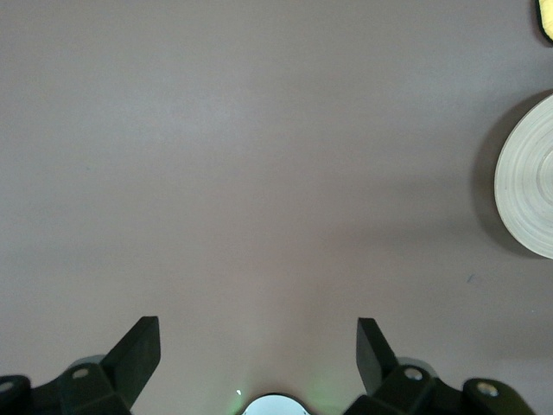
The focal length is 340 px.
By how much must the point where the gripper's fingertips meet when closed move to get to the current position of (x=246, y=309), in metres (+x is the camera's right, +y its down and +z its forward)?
(-0.054, 0.133, 0.498)

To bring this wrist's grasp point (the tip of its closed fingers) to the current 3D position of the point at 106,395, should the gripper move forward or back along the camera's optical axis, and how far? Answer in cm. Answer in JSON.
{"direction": "back", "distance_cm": 7.5}

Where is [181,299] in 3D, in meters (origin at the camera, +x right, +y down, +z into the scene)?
(-0.194, 0.176, 0.665)

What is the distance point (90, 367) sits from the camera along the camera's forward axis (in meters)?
0.107

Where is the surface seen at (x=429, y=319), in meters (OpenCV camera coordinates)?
(0.292, 0.210, 0.646)

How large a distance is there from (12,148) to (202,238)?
1.288 feet

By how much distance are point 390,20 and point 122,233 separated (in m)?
0.609

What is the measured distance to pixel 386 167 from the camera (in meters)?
0.591

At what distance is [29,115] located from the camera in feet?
1.993

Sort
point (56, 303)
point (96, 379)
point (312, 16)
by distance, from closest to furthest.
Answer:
point (96, 379) < point (312, 16) < point (56, 303)

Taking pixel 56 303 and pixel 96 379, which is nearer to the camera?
pixel 96 379

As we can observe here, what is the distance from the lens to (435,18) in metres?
0.540

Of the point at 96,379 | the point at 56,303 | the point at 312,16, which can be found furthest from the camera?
the point at 56,303

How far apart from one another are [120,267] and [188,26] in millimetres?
463

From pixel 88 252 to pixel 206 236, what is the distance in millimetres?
242

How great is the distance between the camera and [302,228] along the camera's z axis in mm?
622

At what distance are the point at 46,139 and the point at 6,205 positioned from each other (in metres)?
0.159

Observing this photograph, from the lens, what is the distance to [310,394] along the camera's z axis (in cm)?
69.3

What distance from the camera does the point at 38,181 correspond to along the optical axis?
0.632 meters

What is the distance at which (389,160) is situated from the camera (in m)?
0.589

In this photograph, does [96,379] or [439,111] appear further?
[439,111]

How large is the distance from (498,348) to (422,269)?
0.230 m

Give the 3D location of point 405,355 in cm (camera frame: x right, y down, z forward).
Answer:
(25.2, 28.8, 66.4)

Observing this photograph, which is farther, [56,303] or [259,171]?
[56,303]

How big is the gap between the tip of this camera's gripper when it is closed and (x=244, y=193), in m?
0.463

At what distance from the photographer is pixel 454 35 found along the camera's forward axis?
54.3 centimetres

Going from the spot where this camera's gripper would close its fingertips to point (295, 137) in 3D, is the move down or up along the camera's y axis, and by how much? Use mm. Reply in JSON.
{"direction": "up", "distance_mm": 192}
